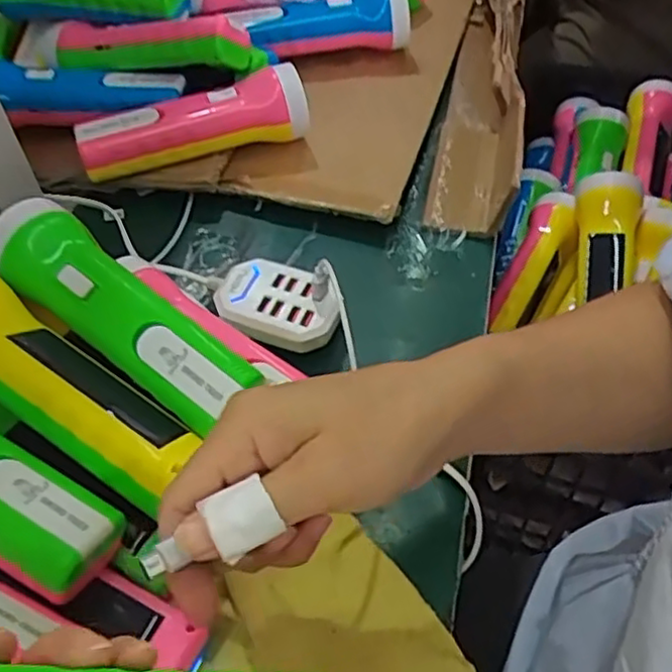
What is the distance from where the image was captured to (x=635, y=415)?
0.333 m

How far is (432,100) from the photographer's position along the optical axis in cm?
59.6

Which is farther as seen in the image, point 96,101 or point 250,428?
point 96,101

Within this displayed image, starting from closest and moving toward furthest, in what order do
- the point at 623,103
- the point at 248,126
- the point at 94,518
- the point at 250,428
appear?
the point at 250,428, the point at 94,518, the point at 248,126, the point at 623,103

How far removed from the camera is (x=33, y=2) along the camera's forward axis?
0.545 metres

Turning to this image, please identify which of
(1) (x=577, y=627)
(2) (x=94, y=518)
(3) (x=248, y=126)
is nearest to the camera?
(2) (x=94, y=518)

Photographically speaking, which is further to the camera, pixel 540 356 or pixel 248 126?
pixel 248 126

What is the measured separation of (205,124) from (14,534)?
31.1 cm

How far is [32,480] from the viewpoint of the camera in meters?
0.302

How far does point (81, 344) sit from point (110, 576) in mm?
116

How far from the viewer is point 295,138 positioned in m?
0.528

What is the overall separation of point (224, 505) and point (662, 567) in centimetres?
16.3

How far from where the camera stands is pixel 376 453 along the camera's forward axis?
9.50 inches

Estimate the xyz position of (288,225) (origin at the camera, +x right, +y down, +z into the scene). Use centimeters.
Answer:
(-3.4, -7.7, 49.7)

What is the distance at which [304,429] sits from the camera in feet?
0.802

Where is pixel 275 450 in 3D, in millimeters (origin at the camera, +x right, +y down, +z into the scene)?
(-21, 40, 248)

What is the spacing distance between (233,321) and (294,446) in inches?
6.94

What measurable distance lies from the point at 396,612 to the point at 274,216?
282 millimetres

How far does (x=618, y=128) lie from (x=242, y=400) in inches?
23.16

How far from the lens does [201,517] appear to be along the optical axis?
0.790ft

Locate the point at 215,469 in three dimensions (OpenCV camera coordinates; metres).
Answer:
(-0.042, 0.047, 0.248)

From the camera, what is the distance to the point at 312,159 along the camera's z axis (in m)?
0.519

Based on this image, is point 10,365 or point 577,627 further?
point 577,627
